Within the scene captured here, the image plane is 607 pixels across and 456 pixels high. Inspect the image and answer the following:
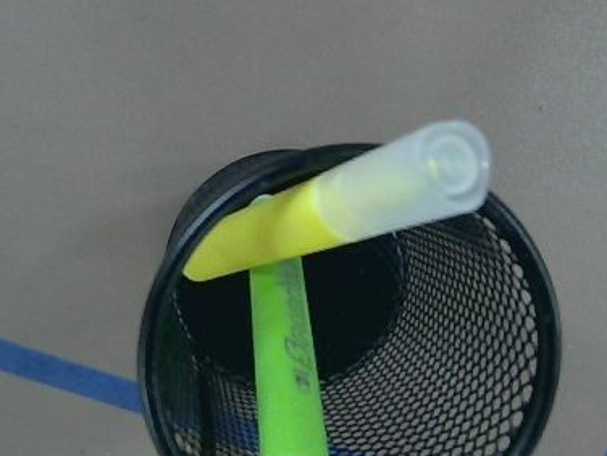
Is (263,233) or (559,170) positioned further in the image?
(559,170)

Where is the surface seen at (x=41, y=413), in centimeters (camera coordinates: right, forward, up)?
(-8.7, 24.4, -6.2)

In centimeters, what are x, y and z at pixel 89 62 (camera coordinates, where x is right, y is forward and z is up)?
(-6.8, 23.2, 5.3)

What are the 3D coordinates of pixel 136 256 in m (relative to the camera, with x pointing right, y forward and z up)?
(-0.055, 0.243, -0.009)

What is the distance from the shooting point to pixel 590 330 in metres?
0.27

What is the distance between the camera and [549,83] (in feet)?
0.85

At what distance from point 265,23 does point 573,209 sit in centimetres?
12.4

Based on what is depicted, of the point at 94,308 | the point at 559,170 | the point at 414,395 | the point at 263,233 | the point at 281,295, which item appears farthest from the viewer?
the point at 559,170

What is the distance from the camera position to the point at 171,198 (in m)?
0.24

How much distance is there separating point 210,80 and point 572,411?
0.565 ft

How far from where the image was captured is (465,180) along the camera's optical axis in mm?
125

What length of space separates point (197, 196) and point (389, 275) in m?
0.07

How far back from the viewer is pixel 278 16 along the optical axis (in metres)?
0.24

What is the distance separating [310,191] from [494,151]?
0.13m

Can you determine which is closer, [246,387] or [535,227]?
[246,387]

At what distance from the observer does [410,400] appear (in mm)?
221

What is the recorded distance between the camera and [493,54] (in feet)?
0.83

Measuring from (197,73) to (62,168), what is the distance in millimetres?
54

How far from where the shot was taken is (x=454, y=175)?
4.91 inches

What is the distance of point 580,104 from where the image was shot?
26.1 cm

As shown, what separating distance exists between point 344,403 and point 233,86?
107 mm

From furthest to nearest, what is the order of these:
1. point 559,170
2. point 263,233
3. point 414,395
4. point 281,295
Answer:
point 559,170 → point 414,395 → point 281,295 → point 263,233
